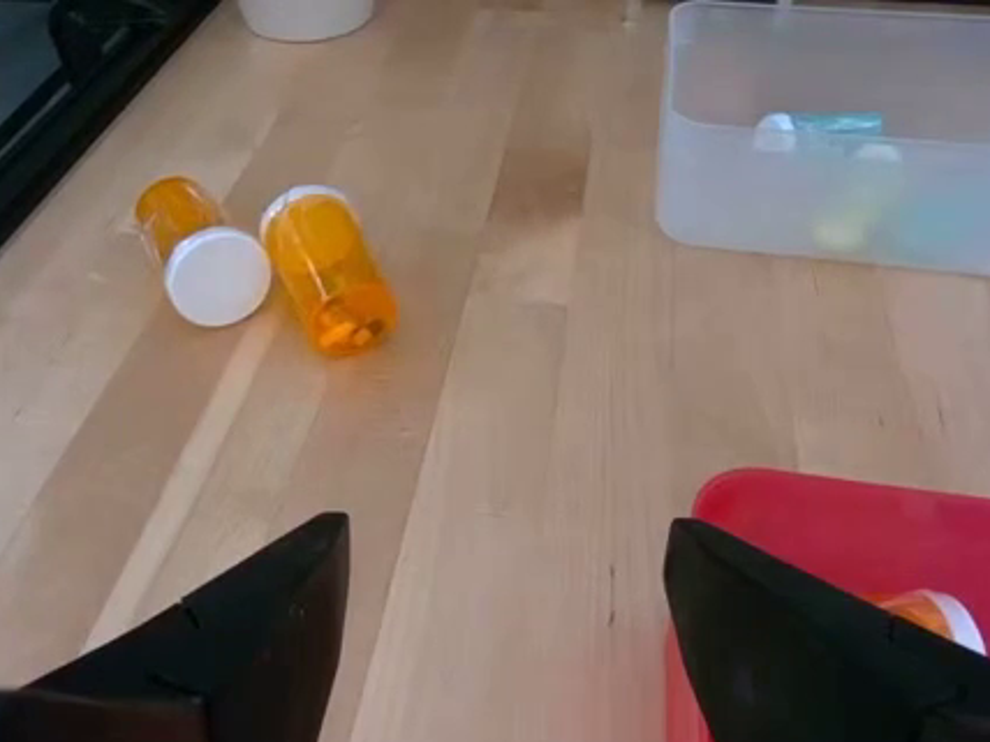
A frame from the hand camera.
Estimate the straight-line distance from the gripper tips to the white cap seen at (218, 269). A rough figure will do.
~250 millimeters
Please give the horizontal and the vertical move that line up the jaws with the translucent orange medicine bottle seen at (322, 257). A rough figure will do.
Left 62 millimeters; up 14 millimeters
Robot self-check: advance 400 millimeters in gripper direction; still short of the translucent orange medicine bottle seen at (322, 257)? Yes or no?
No
